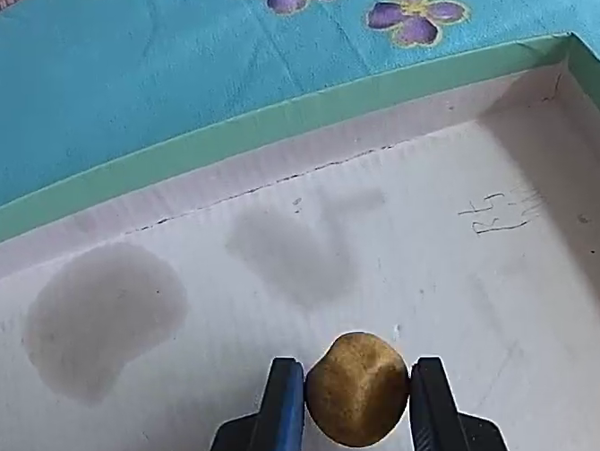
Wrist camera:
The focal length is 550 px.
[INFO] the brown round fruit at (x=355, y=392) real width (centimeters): 2.3
